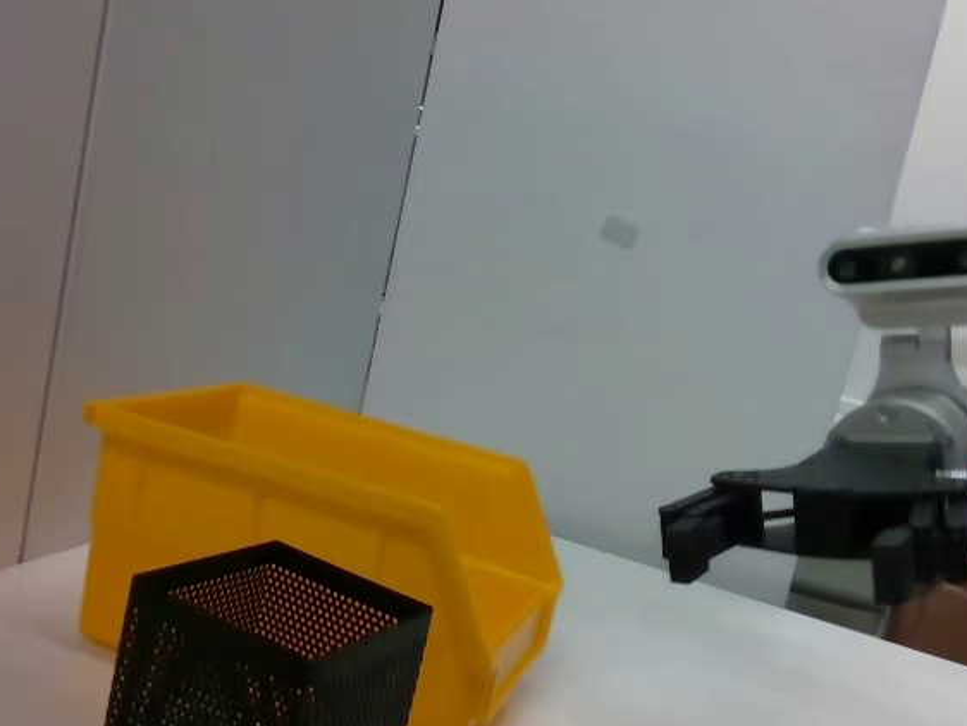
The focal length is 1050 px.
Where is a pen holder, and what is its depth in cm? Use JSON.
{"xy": [253, 685], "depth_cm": 30.4}
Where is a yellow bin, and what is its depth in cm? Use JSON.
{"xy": [332, 523], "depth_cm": 46.0}
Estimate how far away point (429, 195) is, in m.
0.922
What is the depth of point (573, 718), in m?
0.555
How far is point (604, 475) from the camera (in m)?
0.909
